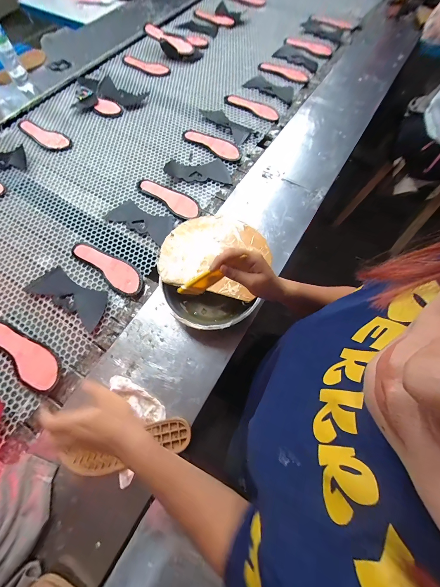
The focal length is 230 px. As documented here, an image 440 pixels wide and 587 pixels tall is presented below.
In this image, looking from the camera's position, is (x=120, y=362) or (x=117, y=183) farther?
(x=117, y=183)

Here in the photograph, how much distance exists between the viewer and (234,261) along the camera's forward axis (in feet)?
1.123

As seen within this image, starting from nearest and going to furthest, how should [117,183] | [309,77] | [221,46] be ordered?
[117,183], [309,77], [221,46]

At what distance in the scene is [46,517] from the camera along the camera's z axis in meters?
0.384

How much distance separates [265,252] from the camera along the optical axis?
51.2 centimetres

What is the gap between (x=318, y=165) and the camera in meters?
0.727

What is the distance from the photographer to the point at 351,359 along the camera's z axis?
238mm

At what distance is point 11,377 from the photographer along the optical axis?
1.646 feet

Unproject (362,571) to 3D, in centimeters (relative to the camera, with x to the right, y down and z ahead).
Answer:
(9.4, 18.3, 15.2)

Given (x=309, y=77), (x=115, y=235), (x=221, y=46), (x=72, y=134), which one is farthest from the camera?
(x=221, y=46)

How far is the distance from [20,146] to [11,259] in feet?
1.449

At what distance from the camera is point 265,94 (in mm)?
880

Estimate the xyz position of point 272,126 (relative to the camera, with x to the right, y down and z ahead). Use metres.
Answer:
(0.183, -0.585, 0.811)

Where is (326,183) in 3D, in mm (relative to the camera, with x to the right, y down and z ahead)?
(312, -321, 674)

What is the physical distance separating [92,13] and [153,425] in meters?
1.993

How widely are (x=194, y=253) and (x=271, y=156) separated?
17.62 inches

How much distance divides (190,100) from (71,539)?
1.245 metres

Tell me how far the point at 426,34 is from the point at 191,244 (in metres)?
1.085

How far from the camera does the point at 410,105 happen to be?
3.034 ft

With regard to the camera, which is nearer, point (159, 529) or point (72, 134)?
point (159, 529)

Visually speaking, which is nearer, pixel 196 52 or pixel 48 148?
pixel 48 148

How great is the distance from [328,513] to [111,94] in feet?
4.177

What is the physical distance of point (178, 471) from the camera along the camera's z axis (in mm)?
315
